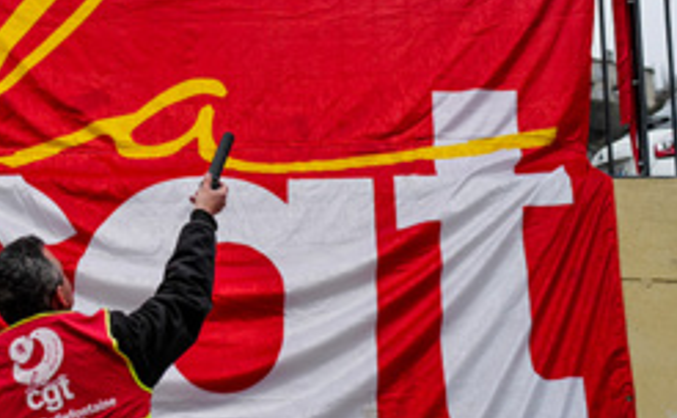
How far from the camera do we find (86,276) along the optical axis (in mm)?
3805

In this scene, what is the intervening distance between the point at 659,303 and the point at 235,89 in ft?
5.85

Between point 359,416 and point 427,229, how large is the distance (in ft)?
2.43

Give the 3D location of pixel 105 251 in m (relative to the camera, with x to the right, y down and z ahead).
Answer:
(-0.86, 0.16, 3.84)

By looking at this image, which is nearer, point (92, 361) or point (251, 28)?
point (92, 361)

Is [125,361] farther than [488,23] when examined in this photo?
No

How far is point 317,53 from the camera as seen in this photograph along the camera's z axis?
4.15 m

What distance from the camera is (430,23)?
13.9ft

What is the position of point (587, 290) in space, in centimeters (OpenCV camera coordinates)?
(90, 30, 405)

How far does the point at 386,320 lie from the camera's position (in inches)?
154

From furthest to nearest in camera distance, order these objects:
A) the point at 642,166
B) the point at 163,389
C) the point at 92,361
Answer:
the point at 642,166
the point at 163,389
the point at 92,361

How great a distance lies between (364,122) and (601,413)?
1373 mm

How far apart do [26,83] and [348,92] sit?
1.25 m

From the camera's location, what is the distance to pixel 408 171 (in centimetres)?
406

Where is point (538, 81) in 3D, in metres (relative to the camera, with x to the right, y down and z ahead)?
(0.75, -0.49, 4.23)

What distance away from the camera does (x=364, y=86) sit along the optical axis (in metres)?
4.14

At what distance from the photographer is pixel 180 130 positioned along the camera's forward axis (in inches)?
158

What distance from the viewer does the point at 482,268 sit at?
399 centimetres

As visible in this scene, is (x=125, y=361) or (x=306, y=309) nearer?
(x=125, y=361)

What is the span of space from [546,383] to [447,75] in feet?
3.99

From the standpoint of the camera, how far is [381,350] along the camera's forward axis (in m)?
3.88

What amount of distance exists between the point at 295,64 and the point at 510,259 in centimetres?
110

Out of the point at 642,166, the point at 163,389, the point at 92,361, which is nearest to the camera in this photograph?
the point at 92,361
